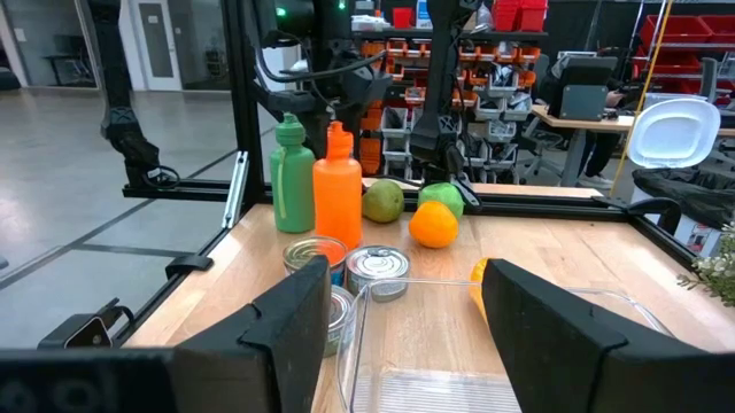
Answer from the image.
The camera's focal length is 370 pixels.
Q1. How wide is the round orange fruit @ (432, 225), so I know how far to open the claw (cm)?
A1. around 7 cm

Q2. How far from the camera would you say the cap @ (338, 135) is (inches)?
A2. around 20 in

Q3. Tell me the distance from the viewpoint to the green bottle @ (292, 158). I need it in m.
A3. around 0.58 m

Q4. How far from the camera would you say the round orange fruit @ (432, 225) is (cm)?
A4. around 57 cm

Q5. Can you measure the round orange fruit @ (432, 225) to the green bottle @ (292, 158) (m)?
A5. around 0.24 m

